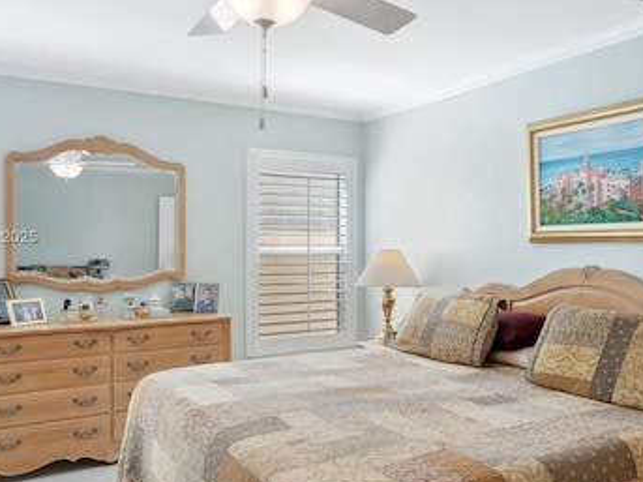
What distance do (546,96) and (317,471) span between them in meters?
2.75

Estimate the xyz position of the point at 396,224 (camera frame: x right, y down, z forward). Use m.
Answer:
(0.63, -0.14, 5.03)

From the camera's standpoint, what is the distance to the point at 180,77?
443 centimetres

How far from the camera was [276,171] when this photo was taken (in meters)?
5.13

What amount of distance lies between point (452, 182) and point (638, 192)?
152cm

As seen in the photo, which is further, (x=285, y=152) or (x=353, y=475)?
(x=285, y=152)

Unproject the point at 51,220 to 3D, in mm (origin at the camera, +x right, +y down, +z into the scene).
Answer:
(-1791, -140, 4462)

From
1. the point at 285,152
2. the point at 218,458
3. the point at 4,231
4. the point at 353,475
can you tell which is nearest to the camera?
the point at 353,475

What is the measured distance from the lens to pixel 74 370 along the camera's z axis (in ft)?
13.2

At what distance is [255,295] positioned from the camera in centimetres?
505

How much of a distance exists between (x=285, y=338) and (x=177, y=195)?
4.65 ft

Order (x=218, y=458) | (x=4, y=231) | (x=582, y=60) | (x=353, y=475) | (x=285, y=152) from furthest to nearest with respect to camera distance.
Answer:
(x=285, y=152) > (x=4, y=231) > (x=582, y=60) > (x=218, y=458) > (x=353, y=475)

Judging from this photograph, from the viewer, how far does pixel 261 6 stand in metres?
1.95

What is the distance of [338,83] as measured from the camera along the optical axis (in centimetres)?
442

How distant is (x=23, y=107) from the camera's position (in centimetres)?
436

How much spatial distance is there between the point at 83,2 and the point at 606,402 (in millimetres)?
2990

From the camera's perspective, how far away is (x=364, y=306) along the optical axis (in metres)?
5.44

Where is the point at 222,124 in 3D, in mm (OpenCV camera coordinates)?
(-744, -901, 4953)

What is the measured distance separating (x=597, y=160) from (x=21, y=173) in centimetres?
363

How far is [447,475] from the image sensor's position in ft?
5.63

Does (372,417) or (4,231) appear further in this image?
(4,231)

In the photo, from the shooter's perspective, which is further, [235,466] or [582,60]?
[582,60]

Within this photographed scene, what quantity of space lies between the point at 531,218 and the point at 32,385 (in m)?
3.15
